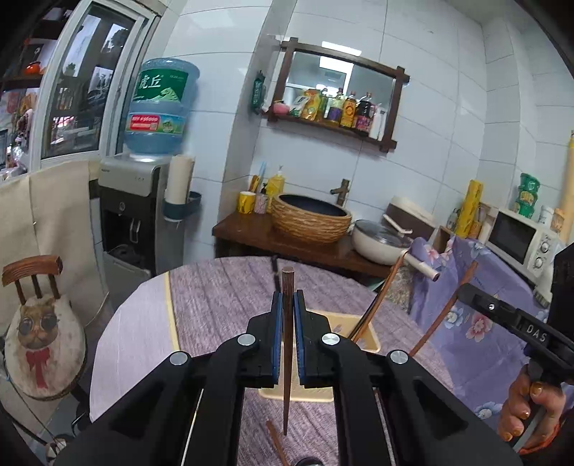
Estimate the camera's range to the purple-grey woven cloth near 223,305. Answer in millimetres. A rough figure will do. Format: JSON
{"estimate_mm": 472}

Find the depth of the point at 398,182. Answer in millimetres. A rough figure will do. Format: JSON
{"estimate_mm": 1167}

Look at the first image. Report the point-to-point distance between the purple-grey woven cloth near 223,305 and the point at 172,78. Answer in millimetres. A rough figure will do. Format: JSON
{"estimate_mm": 764}

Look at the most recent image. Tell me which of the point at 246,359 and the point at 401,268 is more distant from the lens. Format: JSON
{"estimate": "point at 401,268"}

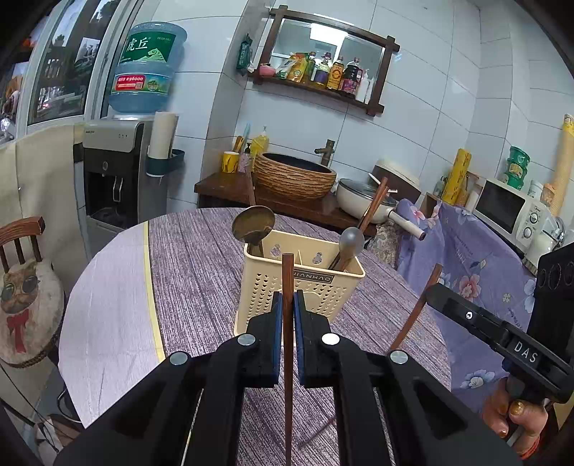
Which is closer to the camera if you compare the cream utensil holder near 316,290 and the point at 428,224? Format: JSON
{"estimate": "cream utensil holder near 316,290"}

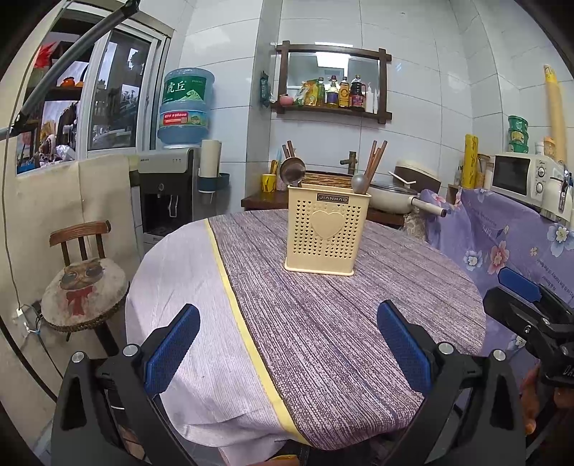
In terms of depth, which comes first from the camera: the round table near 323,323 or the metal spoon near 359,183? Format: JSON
{"estimate": "round table"}

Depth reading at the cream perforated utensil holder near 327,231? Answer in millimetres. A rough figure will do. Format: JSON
{"estimate_mm": 373}

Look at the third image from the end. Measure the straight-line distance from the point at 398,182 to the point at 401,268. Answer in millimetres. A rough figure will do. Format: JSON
{"estimate_mm": 568}

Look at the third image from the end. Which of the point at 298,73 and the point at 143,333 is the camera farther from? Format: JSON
{"estimate": "point at 298,73"}

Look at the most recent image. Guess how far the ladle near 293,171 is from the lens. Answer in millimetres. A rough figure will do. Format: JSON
{"estimate_mm": 348}

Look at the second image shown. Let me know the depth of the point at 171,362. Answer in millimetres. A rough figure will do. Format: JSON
{"estimate_mm": 63}

